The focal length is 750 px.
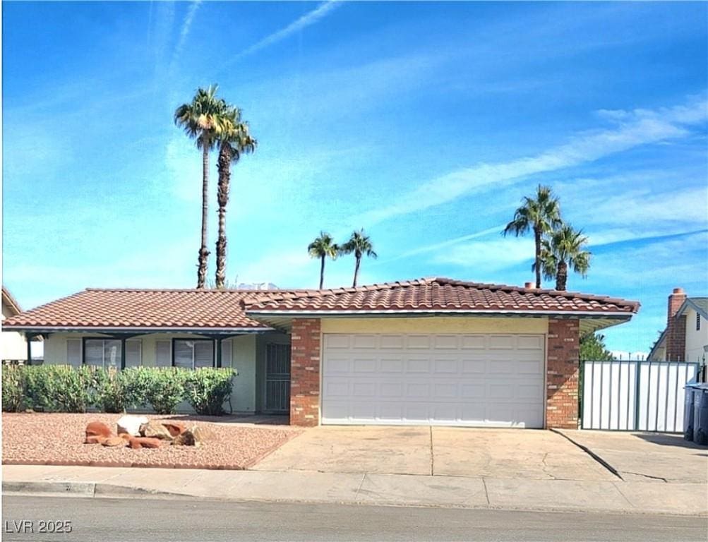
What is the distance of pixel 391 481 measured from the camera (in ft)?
35.1

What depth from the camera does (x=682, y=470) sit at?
11898 mm

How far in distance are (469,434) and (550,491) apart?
5.63 meters

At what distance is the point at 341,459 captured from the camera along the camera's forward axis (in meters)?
12.6

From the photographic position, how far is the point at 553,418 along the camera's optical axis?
54.9ft

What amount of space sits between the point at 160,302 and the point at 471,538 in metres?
18.9

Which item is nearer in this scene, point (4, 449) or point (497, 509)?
point (497, 509)

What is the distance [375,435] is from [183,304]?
10.9m

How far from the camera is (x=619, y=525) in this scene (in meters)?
8.43

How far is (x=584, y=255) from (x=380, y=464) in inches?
1260

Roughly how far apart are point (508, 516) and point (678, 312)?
98.3 ft

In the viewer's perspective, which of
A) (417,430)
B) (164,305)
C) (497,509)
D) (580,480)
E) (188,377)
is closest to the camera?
(497,509)

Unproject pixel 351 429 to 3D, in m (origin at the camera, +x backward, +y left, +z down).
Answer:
(-16.72, 0.06, 3.56)

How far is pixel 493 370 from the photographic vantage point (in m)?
17.2

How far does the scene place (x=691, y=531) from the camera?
325 inches

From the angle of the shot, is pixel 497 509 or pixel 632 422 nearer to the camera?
pixel 497 509

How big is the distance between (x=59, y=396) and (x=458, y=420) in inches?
432

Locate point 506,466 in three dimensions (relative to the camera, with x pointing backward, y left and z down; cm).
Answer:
(-1209, -247, 317)

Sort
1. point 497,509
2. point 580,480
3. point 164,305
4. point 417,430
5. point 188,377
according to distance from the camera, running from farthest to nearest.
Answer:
point 164,305 → point 188,377 → point 417,430 → point 580,480 → point 497,509

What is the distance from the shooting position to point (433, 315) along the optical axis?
16641mm

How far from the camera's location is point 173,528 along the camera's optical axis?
775 centimetres

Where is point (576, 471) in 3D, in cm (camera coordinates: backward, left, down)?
(-1166, -348, 314)

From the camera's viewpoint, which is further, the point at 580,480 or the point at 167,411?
the point at 167,411
